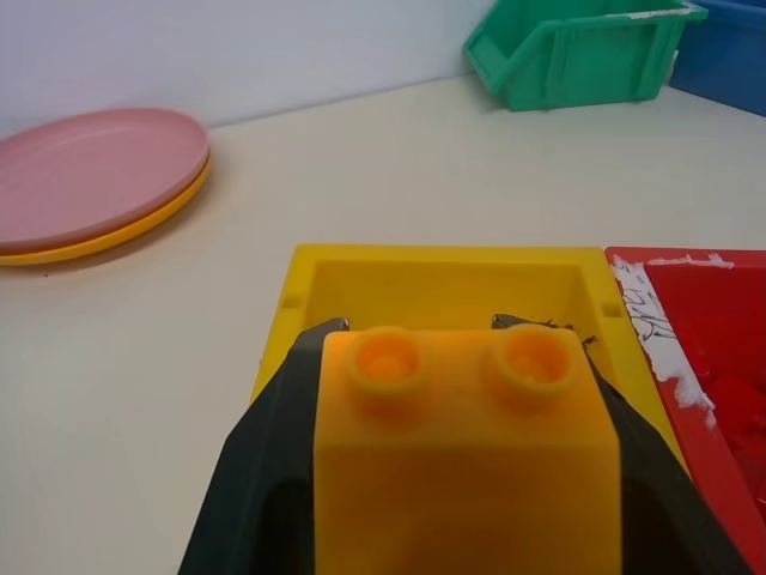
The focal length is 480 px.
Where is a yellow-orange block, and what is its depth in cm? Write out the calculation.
Pixel: (467, 448)
Endpoints: (315, 449), (618, 449)
Span in the image = 618 - 315 = 303 px
Actual span ≈ 3.7 cm
Depth = focal length * actual span / span in the image = 480 * 3.7 / 303 = 5.9 cm
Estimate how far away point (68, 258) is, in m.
0.325
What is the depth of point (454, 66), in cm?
60.9
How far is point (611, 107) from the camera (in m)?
0.514
